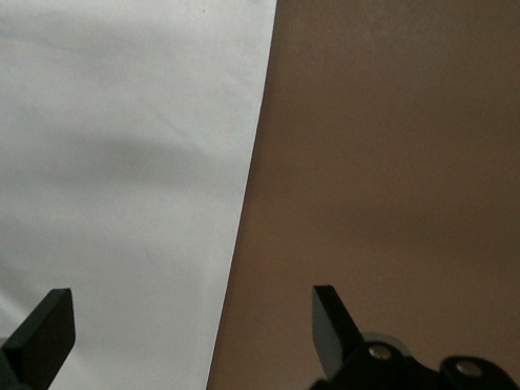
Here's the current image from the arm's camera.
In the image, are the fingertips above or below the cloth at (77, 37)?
Below
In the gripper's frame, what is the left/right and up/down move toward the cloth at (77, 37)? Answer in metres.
Left by 0.090 metres / up by 0.121 metres
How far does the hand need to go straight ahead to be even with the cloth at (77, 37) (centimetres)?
14.1 centimetres
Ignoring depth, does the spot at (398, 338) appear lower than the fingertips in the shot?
Yes
